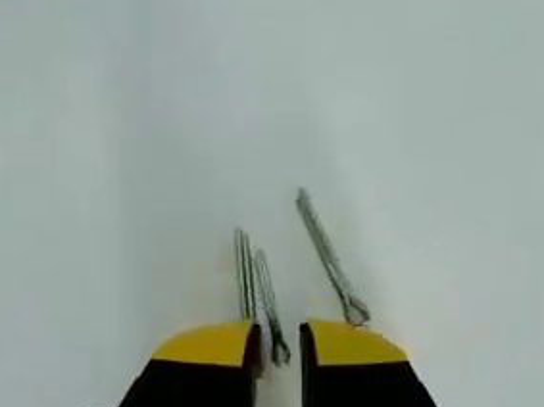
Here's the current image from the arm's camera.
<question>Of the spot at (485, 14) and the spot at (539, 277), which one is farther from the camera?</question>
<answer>the spot at (485, 14)</answer>
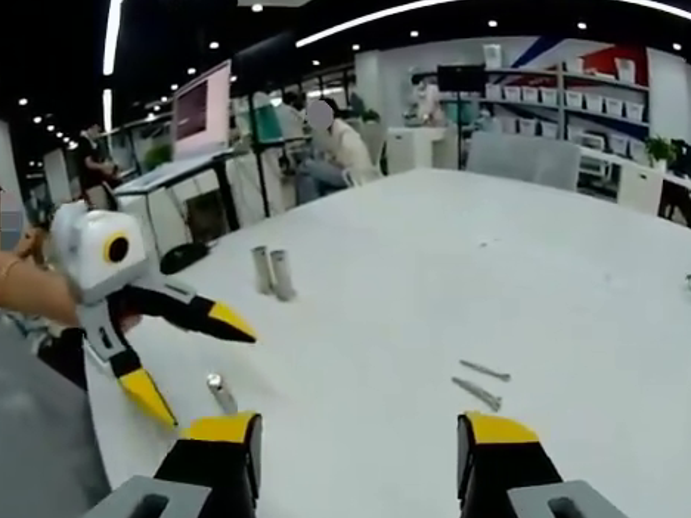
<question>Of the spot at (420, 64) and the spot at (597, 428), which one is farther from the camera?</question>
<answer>the spot at (420, 64)</answer>
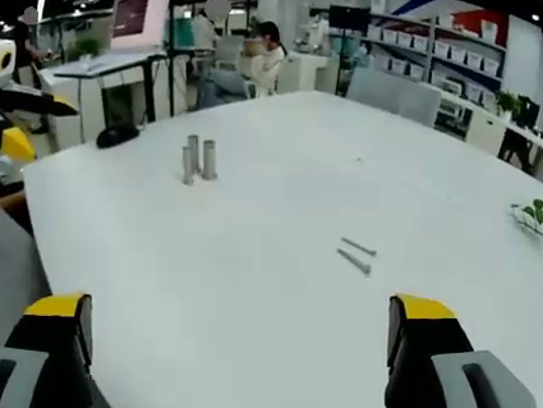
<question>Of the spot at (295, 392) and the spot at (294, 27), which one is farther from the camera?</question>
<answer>the spot at (294, 27)</answer>
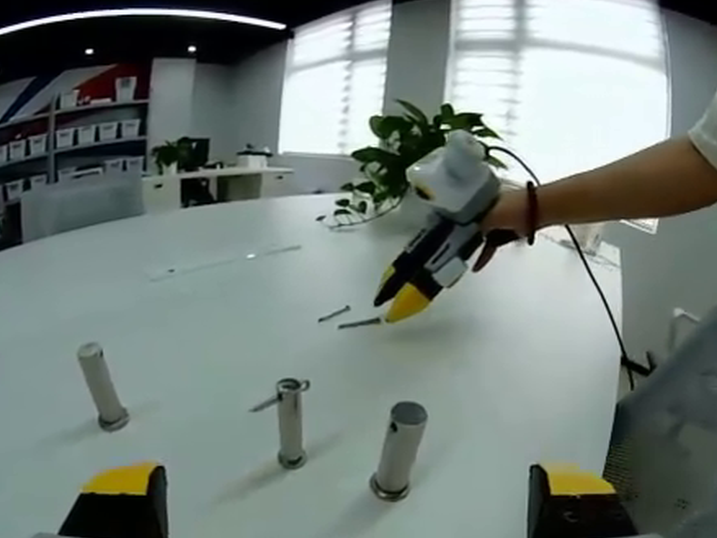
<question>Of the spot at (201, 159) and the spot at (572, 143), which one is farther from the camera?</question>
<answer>the spot at (201, 159)</answer>
